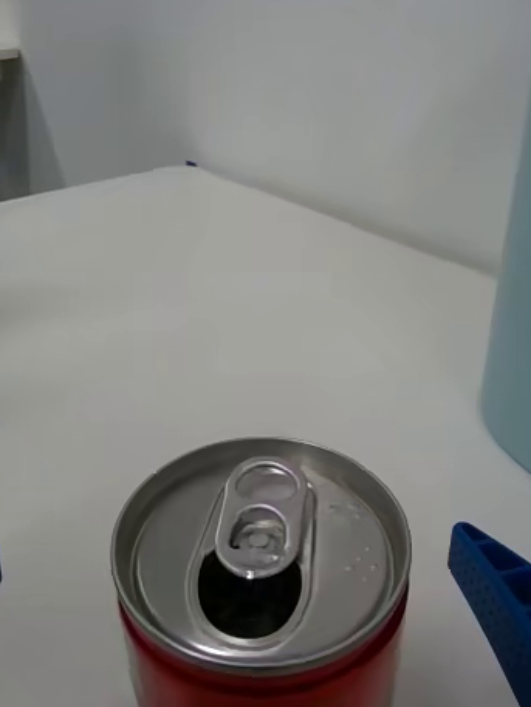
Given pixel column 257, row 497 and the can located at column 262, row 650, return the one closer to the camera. The can located at column 262, row 650.
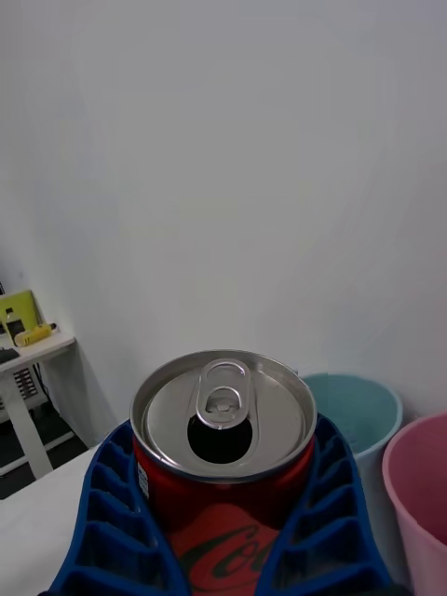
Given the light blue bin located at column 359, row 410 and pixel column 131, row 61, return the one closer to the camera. The light blue bin located at column 359, row 410.
